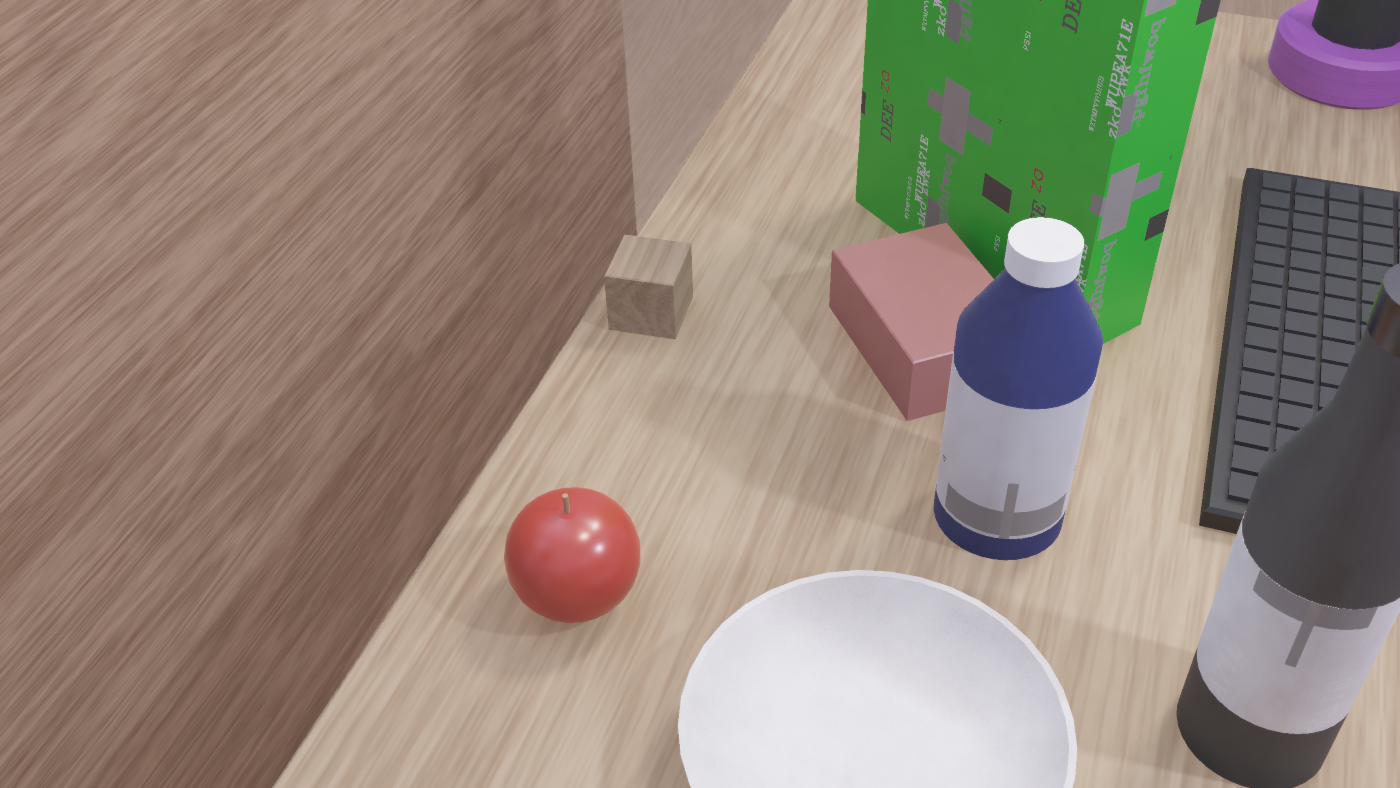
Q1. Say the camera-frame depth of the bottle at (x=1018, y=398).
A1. about 58.2 centimeters

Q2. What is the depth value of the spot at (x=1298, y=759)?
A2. about 54.4 centimeters

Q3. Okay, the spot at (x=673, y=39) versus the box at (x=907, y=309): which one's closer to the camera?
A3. the box at (x=907, y=309)

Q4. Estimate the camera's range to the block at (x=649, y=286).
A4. about 75.1 centimeters

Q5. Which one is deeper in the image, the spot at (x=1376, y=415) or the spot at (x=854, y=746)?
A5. the spot at (x=854, y=746)

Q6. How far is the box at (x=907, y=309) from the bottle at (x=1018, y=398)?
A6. about 15.0 centimeters

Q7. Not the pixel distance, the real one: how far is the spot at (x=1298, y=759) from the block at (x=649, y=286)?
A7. about 38.8 centimeters

